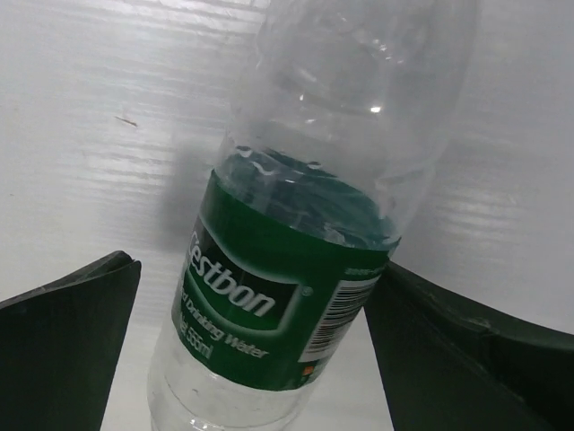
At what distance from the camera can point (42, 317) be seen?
82 mm

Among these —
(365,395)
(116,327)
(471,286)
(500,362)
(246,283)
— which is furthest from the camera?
(365,395)

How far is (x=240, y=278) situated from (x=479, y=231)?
11.8 centimetres

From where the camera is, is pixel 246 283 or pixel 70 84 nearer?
pixel 246 283

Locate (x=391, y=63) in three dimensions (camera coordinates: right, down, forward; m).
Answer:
(0.038, -0.056, 0.145)

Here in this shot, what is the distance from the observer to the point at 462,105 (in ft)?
0.500

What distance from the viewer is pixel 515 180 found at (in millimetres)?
165

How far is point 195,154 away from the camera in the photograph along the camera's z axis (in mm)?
157

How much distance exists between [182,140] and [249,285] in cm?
7.8

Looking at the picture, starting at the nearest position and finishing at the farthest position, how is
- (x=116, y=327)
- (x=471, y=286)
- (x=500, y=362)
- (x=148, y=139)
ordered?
(x=500, y=362)
(x=116, y=327)
(x=148, y=139)
(x=471, y=286)

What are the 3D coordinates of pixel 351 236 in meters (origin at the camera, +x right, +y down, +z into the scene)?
(0.017, 0.006, 0.104)

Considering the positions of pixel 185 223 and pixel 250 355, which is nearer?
pixel 250 355

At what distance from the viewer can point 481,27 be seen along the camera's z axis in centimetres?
14.2

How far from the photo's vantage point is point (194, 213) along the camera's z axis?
0.167 metres

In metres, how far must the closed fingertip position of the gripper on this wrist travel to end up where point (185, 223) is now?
0.039

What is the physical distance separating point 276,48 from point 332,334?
0.101m

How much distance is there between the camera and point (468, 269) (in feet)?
0.595

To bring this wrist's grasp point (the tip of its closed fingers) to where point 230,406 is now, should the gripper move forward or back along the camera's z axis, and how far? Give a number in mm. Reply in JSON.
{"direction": "back", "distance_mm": 29}

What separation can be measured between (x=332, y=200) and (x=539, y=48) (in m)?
0.103

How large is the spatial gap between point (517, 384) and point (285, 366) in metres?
0.063

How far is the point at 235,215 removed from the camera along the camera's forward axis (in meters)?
0.101

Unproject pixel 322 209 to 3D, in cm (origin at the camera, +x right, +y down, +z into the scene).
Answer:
(0.9, -0.2, 10.5)

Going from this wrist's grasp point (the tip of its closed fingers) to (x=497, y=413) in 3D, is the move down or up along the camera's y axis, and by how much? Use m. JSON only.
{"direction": "down", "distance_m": 0.017}

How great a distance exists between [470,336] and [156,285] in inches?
5.65

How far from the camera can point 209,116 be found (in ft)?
0.495

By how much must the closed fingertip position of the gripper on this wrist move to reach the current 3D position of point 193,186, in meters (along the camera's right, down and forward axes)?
(-0.024, -0.030, 0.014)

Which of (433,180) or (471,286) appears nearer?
(433,180)
